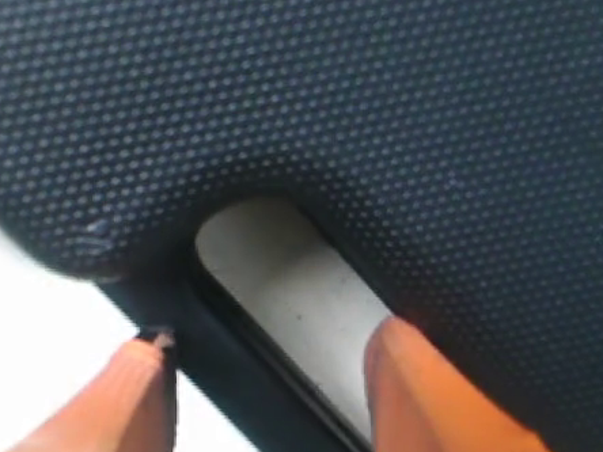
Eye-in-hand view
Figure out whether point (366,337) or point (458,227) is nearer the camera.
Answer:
Point (458,227), it seems.
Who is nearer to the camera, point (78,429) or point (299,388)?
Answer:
Point (78,429) is closer to the camera.
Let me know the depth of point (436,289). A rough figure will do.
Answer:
I'd estimate 4 inches.
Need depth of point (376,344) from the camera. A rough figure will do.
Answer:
5 inches.
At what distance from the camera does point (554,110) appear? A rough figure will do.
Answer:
Somewhere near 4 inches.
